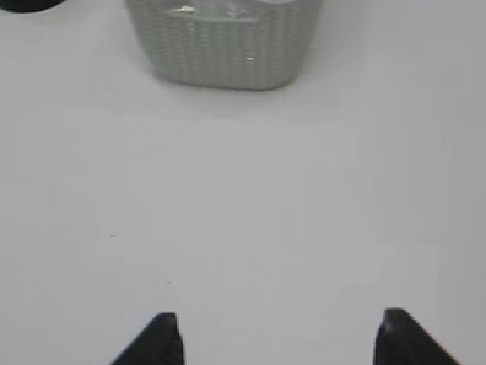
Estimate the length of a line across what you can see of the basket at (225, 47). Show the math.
Actual span ≈ 13.9 cm
Opposite edges: (128, 10), (320, 10)
Span in the image = 320 − 128 = 192 px
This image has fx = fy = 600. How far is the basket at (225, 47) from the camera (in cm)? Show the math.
Distance from the camera = focal length × actual span ÷ span in the image = 600 × 13.9 ÷ 192 = 43.4 cm
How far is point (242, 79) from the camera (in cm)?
47.1
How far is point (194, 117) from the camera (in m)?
0.468
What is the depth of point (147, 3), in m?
0.418
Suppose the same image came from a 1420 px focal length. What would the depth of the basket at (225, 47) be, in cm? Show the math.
Distance from the camera = focal length × actual span ÷ span in the image = 1420 × 13.9 ÷ 192 = 102.8 cm
